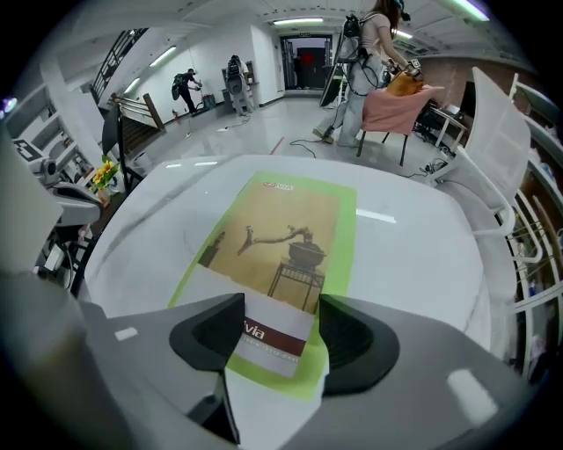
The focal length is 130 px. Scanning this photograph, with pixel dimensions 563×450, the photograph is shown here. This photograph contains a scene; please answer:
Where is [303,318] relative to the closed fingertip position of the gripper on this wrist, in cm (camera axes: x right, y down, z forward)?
(3.0, 4.2, 1.5)

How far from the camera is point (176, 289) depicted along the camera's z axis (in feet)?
0.474

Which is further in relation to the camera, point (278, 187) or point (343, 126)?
point (343, 126)

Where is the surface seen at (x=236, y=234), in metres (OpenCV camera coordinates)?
(-0.065, 0.010, 0.186)

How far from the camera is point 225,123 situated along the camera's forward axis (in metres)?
2.193

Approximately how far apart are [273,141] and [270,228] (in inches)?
60.97

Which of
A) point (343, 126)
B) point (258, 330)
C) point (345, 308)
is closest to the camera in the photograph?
point (345, 308)

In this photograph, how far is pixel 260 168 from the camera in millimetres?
273

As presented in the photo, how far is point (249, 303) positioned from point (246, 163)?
290 millimetres

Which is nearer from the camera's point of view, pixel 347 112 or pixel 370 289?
pixel 370 289

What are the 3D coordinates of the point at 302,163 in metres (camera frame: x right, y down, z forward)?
(0.045, -0.138, 0.271)

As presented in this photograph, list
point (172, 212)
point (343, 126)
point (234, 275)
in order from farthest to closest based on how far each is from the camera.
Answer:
point (343, 126), point (172, 212), point (234, 275)

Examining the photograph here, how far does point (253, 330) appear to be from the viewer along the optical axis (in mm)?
118

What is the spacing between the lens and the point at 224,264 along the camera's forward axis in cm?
16.2

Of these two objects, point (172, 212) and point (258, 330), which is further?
point (172, 212)

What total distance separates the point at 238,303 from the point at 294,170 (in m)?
0.251

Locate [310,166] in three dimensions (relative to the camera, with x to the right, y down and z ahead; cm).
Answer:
(6.1, -12.9, 26.3)

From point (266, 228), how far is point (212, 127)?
3.153 m

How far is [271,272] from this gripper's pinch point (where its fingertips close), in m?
0.047

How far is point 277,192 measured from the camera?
22.7 centimetres

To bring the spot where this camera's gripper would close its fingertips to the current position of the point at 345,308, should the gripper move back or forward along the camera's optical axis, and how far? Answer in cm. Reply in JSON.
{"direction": "back", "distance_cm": 4.4}

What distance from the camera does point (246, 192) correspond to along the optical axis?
23.3 cm

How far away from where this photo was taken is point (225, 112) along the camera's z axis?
2.807 metres

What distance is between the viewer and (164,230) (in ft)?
0.665

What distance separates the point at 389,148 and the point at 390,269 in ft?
6.228

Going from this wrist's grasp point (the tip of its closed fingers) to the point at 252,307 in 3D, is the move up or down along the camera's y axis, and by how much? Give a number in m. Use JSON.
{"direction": "down", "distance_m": 0.035}

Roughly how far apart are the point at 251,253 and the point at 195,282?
0.085 metres
